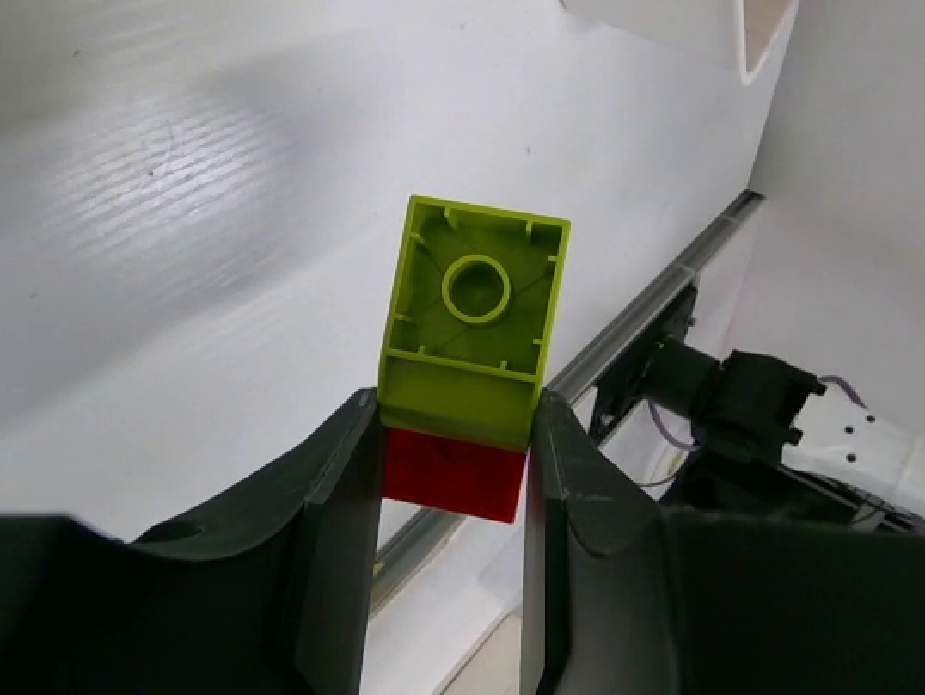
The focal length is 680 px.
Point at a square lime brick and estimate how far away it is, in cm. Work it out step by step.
Pixel: (480, 270)
Opposite edges: (449, 438), (490, 209)
Apparent size = sqrt((490 - 449)**2 + (438 - 209)**2) = 233 px
True size ~ 4.7 cm
Distance = focal length * true size / apparent size = 680 * 4.7 / 233 = 13.7 cm
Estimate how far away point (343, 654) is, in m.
0.095
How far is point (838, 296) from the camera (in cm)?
78.0
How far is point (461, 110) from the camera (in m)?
0.281
